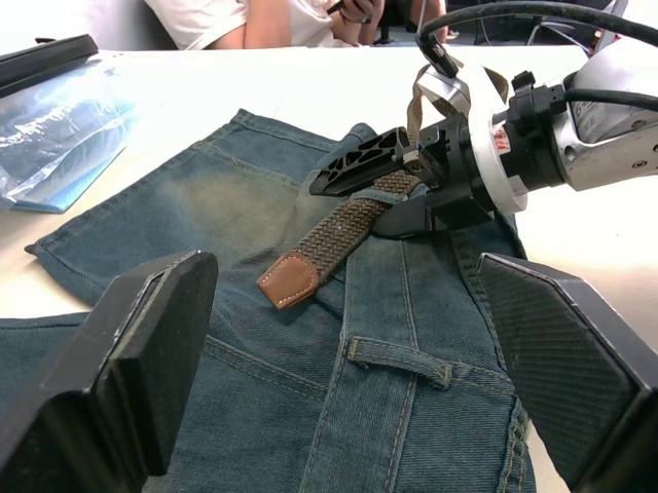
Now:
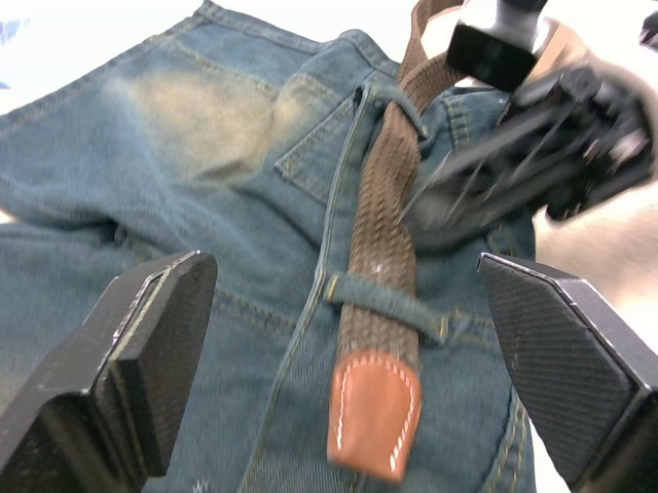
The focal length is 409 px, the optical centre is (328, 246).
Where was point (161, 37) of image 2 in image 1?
[204, 143]
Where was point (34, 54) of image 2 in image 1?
[100, 167]
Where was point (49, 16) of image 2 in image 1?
[113, 136]
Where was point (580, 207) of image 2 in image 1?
hidden
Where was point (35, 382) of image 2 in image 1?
on the gripper
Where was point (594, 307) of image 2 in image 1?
on the gripper
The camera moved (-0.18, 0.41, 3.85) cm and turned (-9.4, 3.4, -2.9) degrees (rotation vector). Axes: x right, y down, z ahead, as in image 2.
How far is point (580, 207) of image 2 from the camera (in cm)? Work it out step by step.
In image 1: hidden, so can't triangulate
Estimated depth ≈ 16.8 cm
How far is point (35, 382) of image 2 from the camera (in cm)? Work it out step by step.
In image 1: it moves with the camera, so can't triangulate
Estimated depth ≈ 5.6 cm
